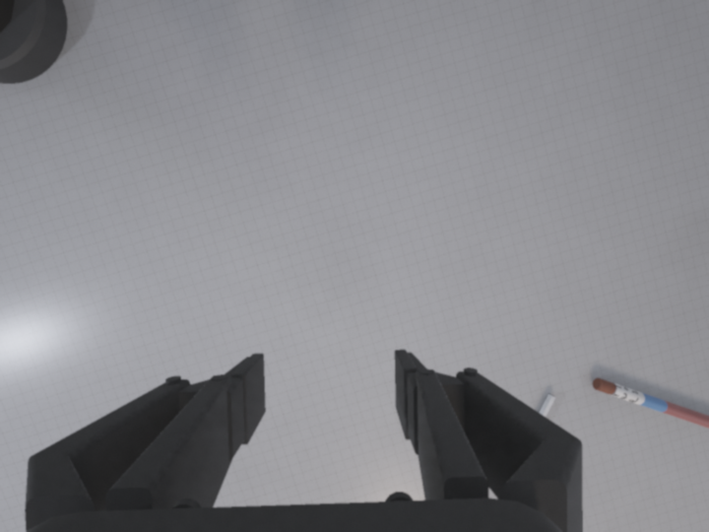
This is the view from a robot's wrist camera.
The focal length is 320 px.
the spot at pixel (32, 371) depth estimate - 9.9 inches
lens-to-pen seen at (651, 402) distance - 10.1 inches
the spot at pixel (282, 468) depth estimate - 10.3 inches
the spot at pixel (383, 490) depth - 10.4 inches
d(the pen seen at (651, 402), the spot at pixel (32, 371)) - 19.2 inches
